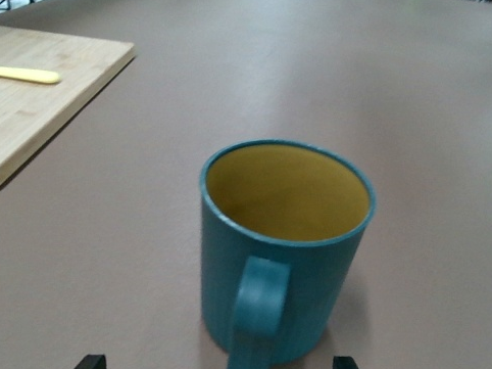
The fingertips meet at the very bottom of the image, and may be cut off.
For the cup, what's the left/right correction for the gripper? Reply in plain English. The TCP must translate sideways to align with the cup, by 2.5 cm right.
I'd like to know the vertical offset, gripper frame, from my fingers' line to the cup. Reply in plain English. In the gripper's frame, the cup's up/down displacement from the approach line is 4.9 cm up.
the depth at the cup? Reply in plain English. Relative to the camera, the cup sits at a depth of 15.0 cm.
